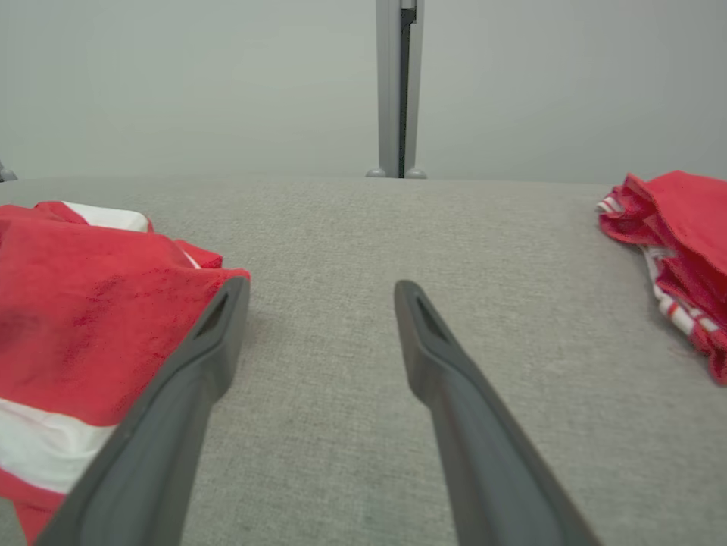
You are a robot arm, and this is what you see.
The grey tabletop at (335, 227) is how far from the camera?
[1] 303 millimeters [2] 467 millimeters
[1]
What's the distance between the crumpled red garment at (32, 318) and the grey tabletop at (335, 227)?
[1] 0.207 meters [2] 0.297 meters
[1]
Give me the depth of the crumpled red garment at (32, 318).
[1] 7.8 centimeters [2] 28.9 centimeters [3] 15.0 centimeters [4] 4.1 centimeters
[3]
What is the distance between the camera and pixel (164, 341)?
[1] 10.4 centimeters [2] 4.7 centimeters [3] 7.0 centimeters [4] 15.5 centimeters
[4]
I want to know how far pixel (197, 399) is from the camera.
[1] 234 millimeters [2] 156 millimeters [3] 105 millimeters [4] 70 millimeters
[4]
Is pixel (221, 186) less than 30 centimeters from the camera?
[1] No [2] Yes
[1]
